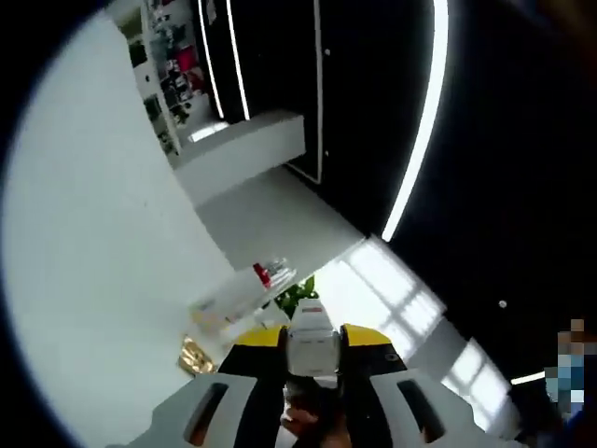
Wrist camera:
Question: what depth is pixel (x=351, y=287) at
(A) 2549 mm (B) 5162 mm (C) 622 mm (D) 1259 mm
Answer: (A) 2549 mm

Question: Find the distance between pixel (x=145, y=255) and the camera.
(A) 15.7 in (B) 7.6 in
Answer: (B) 7.6 in

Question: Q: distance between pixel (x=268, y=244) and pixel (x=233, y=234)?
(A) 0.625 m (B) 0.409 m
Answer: (A) 0.625 m

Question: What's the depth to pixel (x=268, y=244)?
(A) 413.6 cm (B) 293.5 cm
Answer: (B) 293.5 cm

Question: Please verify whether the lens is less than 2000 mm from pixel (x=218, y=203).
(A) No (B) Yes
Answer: (A) No

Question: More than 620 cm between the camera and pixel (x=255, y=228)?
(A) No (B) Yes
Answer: (A) No

